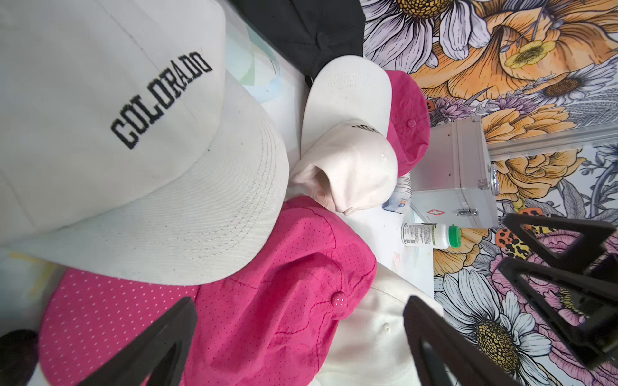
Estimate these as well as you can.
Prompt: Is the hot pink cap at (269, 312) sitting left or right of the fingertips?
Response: Left.

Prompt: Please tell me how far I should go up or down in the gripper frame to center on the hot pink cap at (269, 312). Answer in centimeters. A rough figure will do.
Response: 7 centimetres down.

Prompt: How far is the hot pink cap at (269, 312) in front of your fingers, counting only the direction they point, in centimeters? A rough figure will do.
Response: Approx. 5 centimetres.

